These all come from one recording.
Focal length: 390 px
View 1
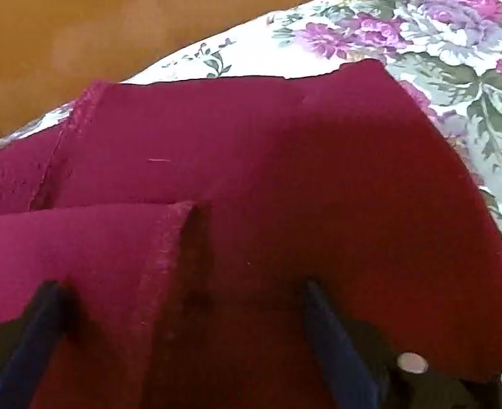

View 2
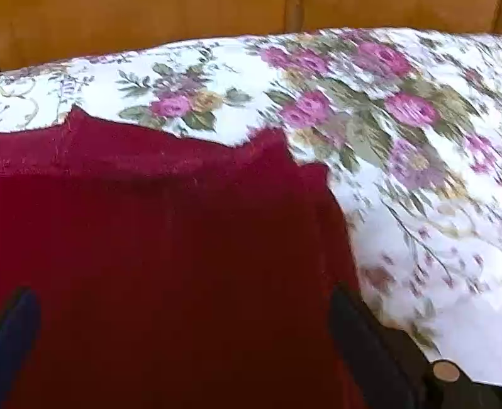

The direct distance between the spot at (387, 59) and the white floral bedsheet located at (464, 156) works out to 15.3 centimetres.
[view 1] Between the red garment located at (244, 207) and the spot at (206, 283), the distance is 3.0 centimetres.
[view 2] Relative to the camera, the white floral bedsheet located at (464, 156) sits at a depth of 29.2 centimetres.
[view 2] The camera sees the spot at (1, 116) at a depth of 26.9 centimetres.
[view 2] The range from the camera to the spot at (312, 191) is 19.7 centimetres.
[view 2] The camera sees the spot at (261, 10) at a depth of 43.4 centimetres.
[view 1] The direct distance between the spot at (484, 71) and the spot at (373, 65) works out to 7.9 centimetres.
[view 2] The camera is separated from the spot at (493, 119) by 33.9 centimetres.
